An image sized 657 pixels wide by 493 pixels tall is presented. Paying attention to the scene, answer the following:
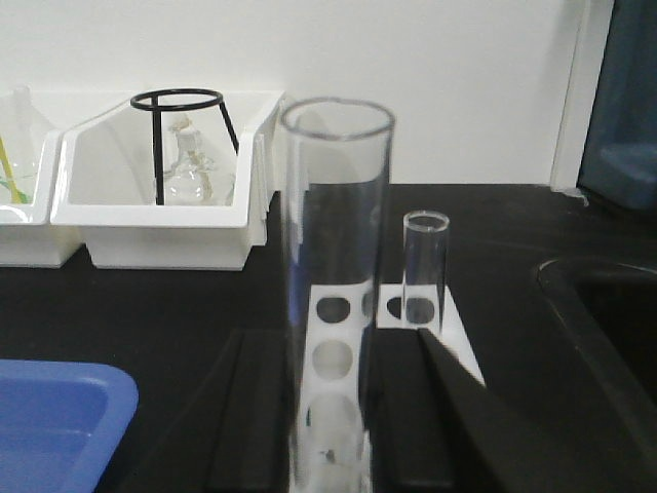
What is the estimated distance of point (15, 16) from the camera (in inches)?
21.98

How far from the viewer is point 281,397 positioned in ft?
0.291

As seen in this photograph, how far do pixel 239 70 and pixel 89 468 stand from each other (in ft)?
1.483

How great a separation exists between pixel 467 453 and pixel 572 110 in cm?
57.6

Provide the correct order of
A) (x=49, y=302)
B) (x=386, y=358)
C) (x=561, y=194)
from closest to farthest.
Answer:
(x=386, y=358), (x=49, y=302), (x=561, y=194)

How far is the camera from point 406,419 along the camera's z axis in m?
0.083

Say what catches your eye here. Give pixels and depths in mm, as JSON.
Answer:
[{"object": "white rack", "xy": [349, 305], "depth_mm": 90}, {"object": "test tube", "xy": [335, 268], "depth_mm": 88}]

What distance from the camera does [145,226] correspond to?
39.4cm

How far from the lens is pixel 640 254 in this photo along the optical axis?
1.481 ft

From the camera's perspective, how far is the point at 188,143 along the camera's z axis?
1.556ft

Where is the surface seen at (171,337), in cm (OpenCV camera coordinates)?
(-10.8, 7.4, 35.6)

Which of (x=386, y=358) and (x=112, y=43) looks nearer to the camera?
(x=386, y=358)

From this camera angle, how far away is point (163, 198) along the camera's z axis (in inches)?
17.80

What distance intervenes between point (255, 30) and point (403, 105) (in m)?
0.184

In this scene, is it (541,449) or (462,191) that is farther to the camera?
(462,191)

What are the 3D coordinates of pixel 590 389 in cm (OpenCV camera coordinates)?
(15.7, 9.4, 30.4)

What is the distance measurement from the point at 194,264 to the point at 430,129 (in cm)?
31.8

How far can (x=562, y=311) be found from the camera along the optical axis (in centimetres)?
37.7
